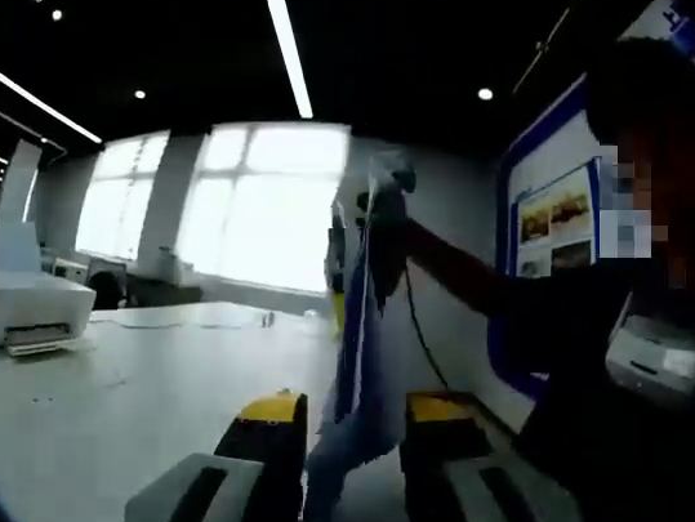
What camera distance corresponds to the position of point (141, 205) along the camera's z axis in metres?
2.632

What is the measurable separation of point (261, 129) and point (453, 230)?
2298 mm

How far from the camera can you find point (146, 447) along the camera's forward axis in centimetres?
23.2

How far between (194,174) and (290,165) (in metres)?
1.175

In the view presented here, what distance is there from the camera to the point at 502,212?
2.218 metres

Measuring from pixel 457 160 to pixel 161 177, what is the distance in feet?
11.174

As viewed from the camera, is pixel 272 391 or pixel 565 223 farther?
pixel 565 223

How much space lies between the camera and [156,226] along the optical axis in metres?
2.593

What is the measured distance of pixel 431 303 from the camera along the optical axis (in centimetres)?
229.4

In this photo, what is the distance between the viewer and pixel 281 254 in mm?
2515

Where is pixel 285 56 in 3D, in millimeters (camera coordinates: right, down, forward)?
(-440, -1476, 1510)

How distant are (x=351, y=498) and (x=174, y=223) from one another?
3.129m

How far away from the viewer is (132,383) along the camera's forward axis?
392 millimetres

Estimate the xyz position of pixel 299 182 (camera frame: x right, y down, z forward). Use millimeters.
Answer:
(-470, -780, 2595)

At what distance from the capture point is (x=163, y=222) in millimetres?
2596

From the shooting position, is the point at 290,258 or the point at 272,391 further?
the point at 290,258

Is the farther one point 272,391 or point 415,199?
point 415,199
